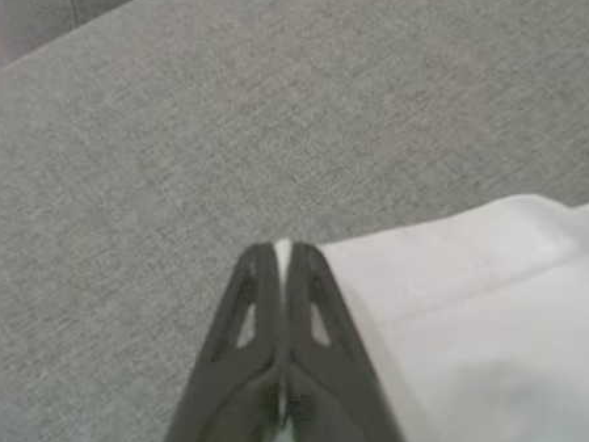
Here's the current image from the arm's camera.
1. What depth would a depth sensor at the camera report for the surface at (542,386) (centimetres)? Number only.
12.4
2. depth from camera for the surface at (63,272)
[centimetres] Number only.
15.2
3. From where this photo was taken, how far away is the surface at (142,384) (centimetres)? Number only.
14.0
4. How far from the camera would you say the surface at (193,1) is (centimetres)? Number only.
20.4
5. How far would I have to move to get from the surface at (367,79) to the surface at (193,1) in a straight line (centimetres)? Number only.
6.7
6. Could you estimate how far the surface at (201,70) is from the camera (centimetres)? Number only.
18.4
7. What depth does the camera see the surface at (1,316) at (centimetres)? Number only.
14.8
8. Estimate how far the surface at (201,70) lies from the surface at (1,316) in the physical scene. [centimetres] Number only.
8.6
